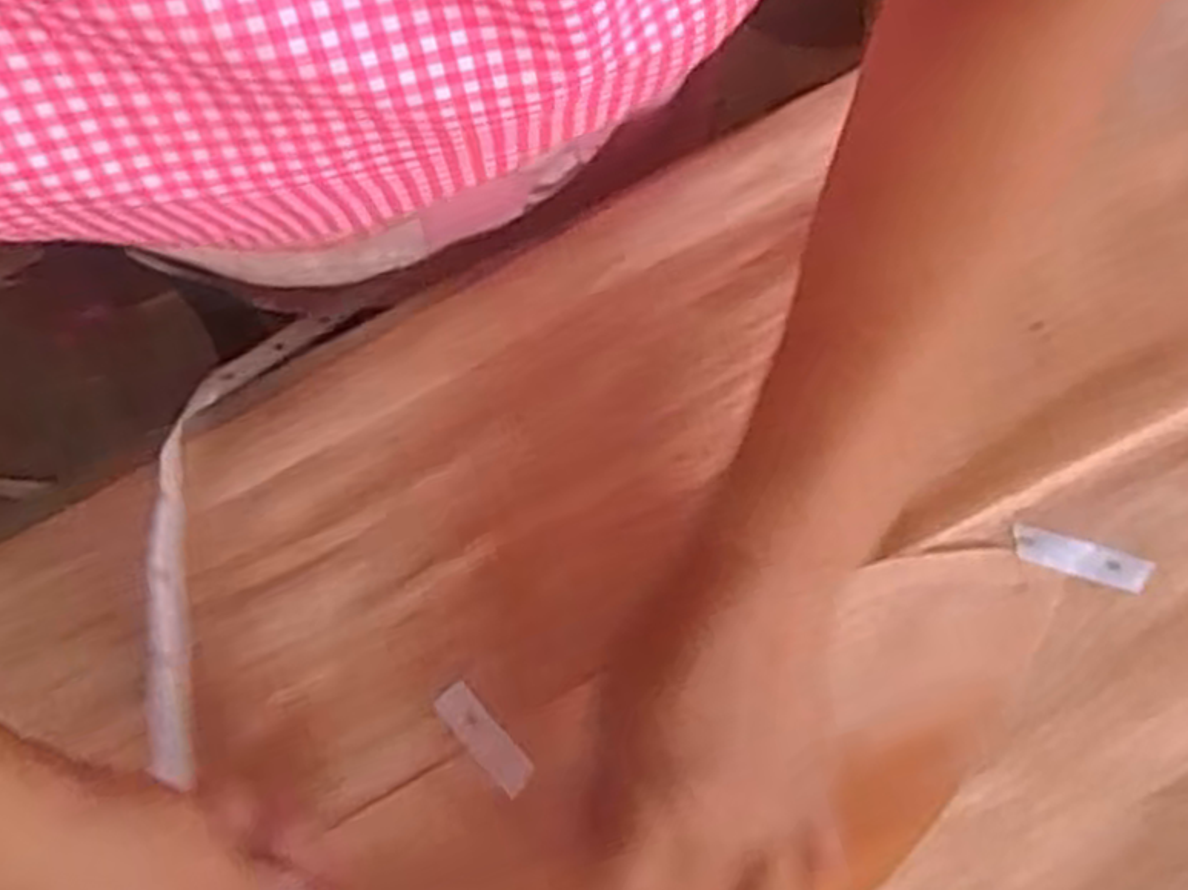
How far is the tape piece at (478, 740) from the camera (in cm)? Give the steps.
Opposite edges: (442, 690), (526, 788)
True span ≈ 4.6 cm
Span in the image = √((526 - 442)² + (788 - 690)²) = 129 px
Focal length ≈ 1180 px
Depth = focal length × true span / span in the image = 1180 × 4.6 / 129 = 42.1 cm
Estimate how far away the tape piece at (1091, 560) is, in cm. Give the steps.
Opposite edges: (1011, 540), (1150, 579)
True span ≈ 5.3 cm
Span in the image = √((1150 - 1011)² + (579 - 540)²) = 144 px
Depth = focal length × true span / span in the image = 1180 × 5.3 / 144 = 43.4 cm
